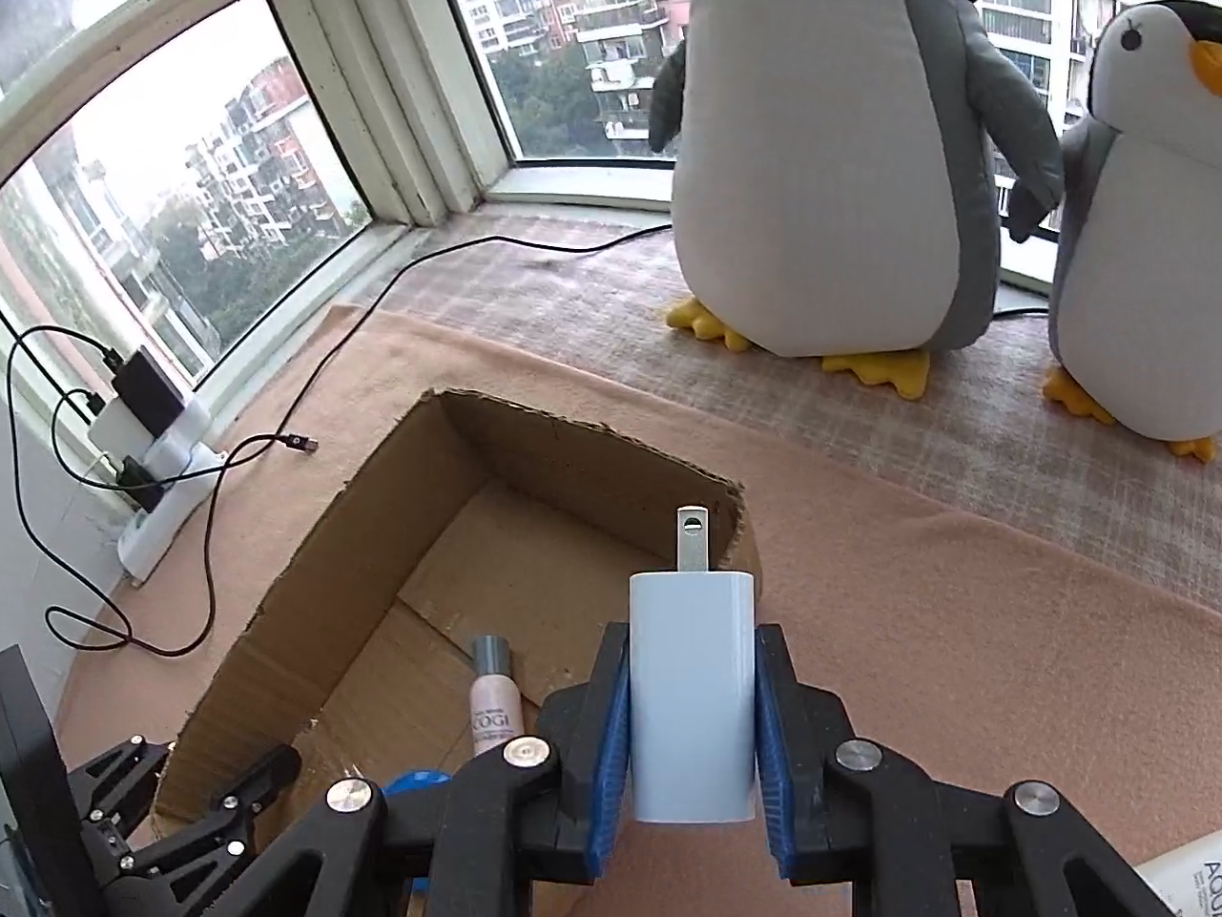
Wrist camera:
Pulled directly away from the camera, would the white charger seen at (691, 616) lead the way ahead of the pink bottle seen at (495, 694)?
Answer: no
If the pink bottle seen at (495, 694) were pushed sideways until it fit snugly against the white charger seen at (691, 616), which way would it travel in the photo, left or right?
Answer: right
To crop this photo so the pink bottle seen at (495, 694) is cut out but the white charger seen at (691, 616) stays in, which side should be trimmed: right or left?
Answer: left
